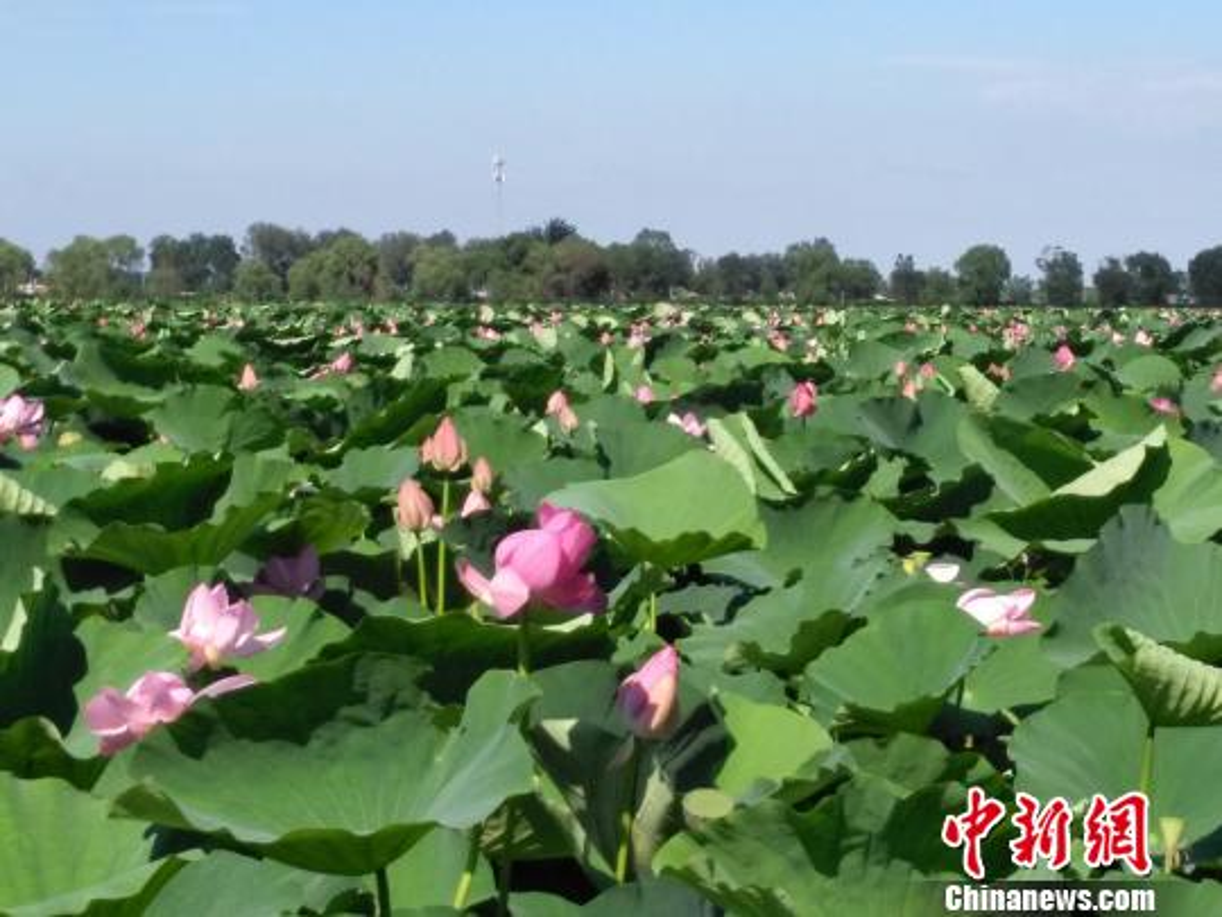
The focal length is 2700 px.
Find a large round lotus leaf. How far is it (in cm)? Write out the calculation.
Position in the image: (336, 770)
Endpoints: (123, 798), (526, 752)
Apparent size = sqrt((526 - 123)^2 + (798 - 752)^2) = 406 px
Physical size: about 48.0 cm
Distance from the camera = focal length * physical size / apparent size = 2700 * 48.0 / 406 = 319.2 cm
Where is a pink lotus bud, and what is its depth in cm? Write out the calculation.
Position in the image: (148, 707)
Endpoints: (89, 727), (247, 675)
Apparent size = sqrt((247 - 89)^2 + (727 - 675)^2) = 166 px
Physical size: about 21.0 cm
Distance from the camera = focal length * physical size / apparent size = 2700 * 21.0 / 166 = 341.6 cm
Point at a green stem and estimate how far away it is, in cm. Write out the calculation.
Position in the image: (627, 818)
Endpoints: (621, 884), (634, 739)
Apparent size = sqrt((634 - 621)^2 + (884 - 739)^2) = 146 px
Physical size: about 17.9 cm
Distance from the camera = focal length * physical size / apparent size = 2700 * 17.9 / 146 = 331.0 cm
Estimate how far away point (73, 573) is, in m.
4.710
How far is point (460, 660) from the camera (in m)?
3.812
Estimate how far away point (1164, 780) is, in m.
3.513
